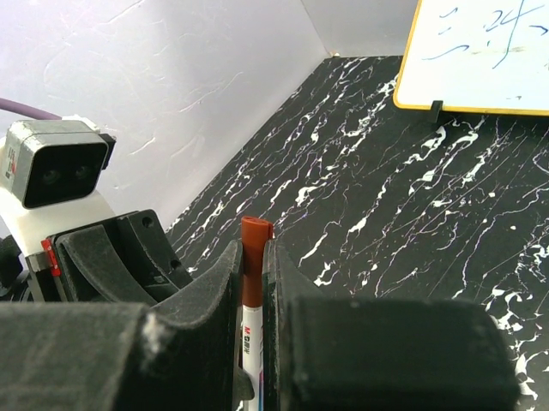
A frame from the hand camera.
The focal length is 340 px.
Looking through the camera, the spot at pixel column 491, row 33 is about 419 mm away.
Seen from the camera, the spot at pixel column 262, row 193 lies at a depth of 605 mm.
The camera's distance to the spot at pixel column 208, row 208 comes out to 667 mm.
